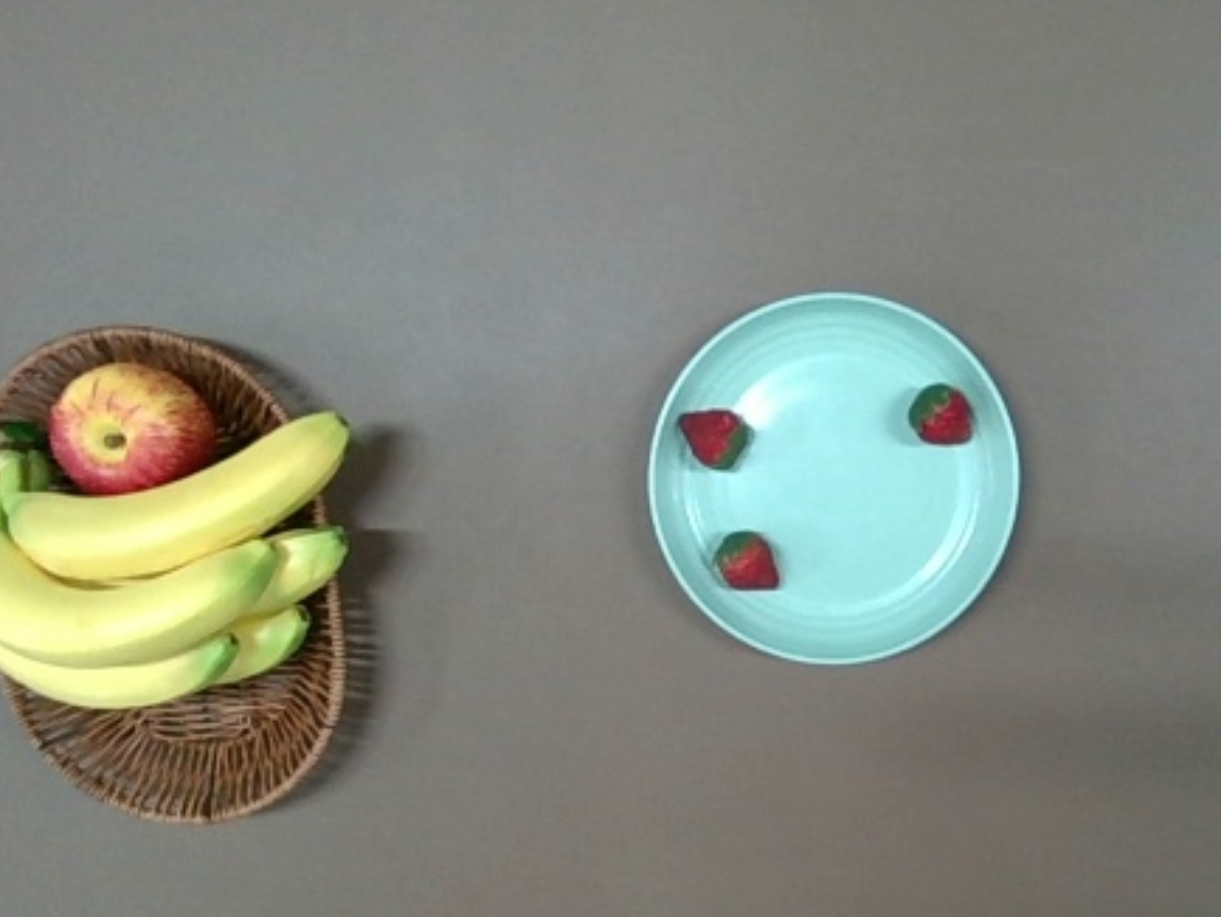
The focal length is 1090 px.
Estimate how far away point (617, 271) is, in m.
0.596
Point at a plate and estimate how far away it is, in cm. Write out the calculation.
Position in the image: (839, 499)
Opposite edges: (834, 293), (834, 665)
Size in pixels = 665 − 293 = 372 px
Actual size ≈ 20.0 cm
Distance = focal length × actual size / size in pixels = 1090 × 20.0 / 372 = 58.6 cm
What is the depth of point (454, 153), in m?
0.588
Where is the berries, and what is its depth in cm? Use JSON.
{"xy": [713, 434], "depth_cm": 58.0}
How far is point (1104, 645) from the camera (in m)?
0.620
